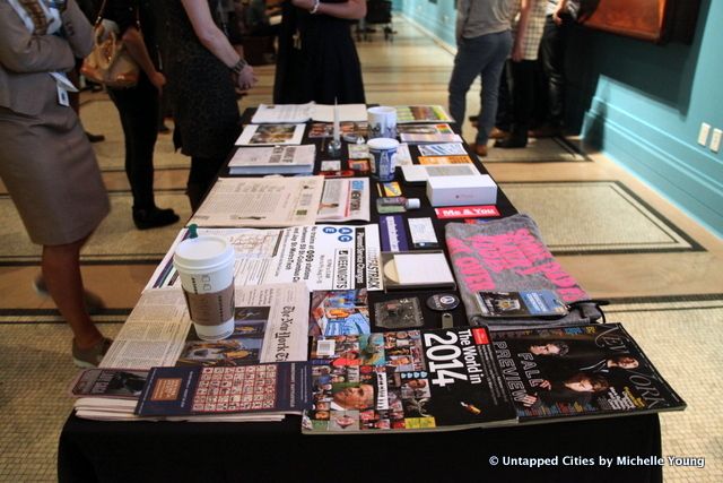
Question: If I drew a straight line from the small white box at (461, 190) to the magazine cover at (407, 381), how long would it be? Roughly is fine.
Answer: 23 inches or so.

Question: how long is the thing, the magazine cover at (407, 381)
Roughly is fine.
Answer: 10 inches, roughly.

Question: The coffee cup at (208, 284) length? Roughly is fine.
Answer: I'd guess 6 inches.

Question: Please tell me how long the small white box at (461, 190) is. Roughly is fine.
Answer: 6 inches end to end.

